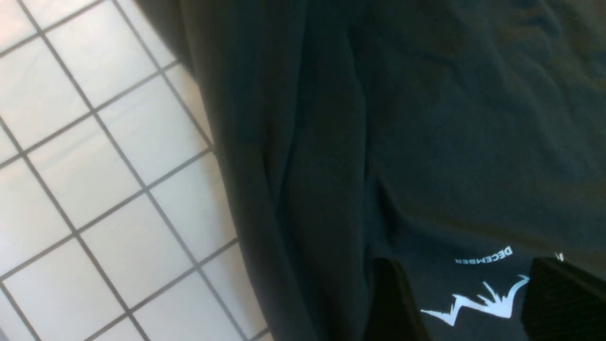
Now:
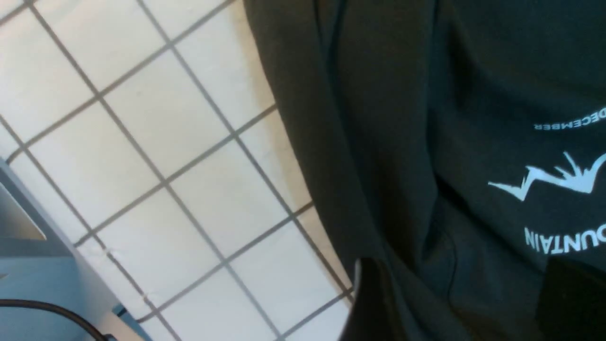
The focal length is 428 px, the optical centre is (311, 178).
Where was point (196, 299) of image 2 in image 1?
out of view
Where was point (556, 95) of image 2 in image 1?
[470, 234]
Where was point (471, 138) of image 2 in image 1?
[404, 270]
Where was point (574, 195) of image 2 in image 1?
[496, 320]
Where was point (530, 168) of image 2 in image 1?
[456, 296]
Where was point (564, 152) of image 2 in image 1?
[483, 282]
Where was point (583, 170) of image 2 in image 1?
[501, 297]
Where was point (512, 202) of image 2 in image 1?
[443, 327]
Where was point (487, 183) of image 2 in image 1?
[420, 310]
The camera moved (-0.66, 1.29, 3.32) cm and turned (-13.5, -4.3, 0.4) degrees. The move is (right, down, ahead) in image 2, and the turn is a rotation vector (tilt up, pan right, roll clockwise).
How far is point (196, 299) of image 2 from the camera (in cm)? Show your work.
Match in image 1: out of view, so can't triangulate
Depth ≈ 21.1 cm
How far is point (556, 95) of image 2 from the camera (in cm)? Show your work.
Match in image 1: (470, 234)
Lens distortion: small
Corrected for the turn = (470, 234) rotated by (13.5, 4.3, -0.4) degrees = (507, 132)
Disparity in x = 507 - 556 = -49 px
Pixels from centre = 507 - 311 = 196 px
Depth = (focal length × move right - pixels from centre × move ahead) / disparity = (428 × (-0.66) - 196 × 3.32) / (-49) = (-282.48 - 650.72) / (-49) = -933.2 / (-49) = 19.0 cm
